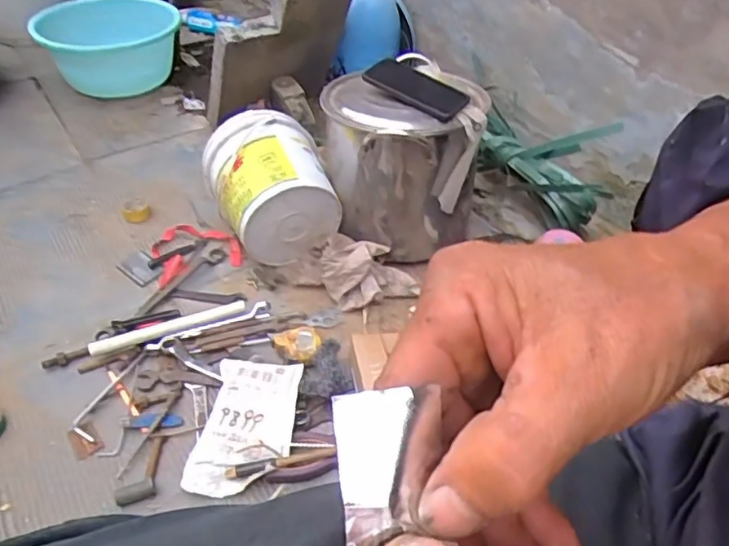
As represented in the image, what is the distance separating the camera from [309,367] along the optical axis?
0.851 metres

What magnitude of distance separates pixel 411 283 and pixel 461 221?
236 millimetres

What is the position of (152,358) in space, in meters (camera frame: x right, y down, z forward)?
(-0.306, 0.123, 0.858)

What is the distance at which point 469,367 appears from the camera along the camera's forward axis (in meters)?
0.173

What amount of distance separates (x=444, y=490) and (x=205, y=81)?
154.1 centimetres

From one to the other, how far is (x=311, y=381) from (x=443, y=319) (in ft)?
2.247

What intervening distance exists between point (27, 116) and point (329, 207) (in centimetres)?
76.1

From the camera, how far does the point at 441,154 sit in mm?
935

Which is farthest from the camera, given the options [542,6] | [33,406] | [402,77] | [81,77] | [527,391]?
[81,77]

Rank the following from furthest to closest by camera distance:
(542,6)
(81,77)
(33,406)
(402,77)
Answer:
(81,77) → (542,6) → (402,77) → (33,406)

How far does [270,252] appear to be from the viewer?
100.1cm

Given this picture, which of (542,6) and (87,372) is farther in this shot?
(542,6)

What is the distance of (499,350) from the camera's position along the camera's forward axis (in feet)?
0.550

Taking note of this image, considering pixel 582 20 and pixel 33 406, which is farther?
pixel 582 20

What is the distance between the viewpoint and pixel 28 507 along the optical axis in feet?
2.298

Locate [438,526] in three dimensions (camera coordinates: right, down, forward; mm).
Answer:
(20, 68, 159)

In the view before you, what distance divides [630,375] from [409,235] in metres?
1.019

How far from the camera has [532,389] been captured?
15.5 cm

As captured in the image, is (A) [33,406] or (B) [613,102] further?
(B) [613,102]

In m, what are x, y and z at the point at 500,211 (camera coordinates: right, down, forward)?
(0.273, -0.124, 1.197)

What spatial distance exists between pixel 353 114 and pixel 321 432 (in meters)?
0.477

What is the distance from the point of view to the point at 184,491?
715 mm

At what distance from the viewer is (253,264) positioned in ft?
3.386
